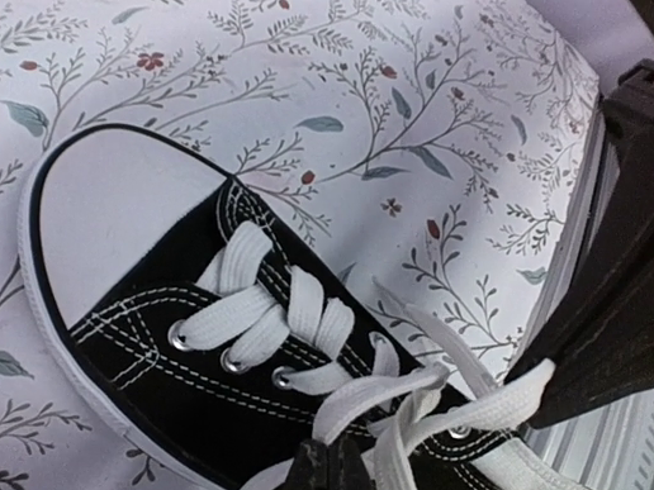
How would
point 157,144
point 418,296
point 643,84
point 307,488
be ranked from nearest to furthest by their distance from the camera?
point 307,488 → point 643,84 → point 157,144 → point 418,296

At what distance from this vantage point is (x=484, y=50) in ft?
1.051

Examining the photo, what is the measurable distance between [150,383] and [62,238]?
4.9 centimetres

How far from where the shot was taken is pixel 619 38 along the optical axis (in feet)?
1.370

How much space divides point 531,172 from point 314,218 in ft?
0.571

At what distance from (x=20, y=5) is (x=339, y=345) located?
9.37 inches

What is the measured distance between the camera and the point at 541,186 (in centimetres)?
27.5

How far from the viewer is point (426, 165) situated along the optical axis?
0.768 ft

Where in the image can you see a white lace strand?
[388,389]

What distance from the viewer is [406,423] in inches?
3.86

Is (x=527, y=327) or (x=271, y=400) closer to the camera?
(x=271, y=400)

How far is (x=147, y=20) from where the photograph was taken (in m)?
0.198

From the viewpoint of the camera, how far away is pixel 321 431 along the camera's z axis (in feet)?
0.302

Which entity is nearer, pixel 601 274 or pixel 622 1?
pixel 601 274

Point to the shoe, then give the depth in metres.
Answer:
(147, 288), 0.113 metres

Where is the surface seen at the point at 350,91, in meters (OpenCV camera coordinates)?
(0.013, -0.086, 0.233)

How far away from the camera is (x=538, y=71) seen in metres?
0.350

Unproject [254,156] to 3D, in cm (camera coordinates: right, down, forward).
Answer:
(-3.3, -4.0, 19.2)

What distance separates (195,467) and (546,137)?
0.324 m
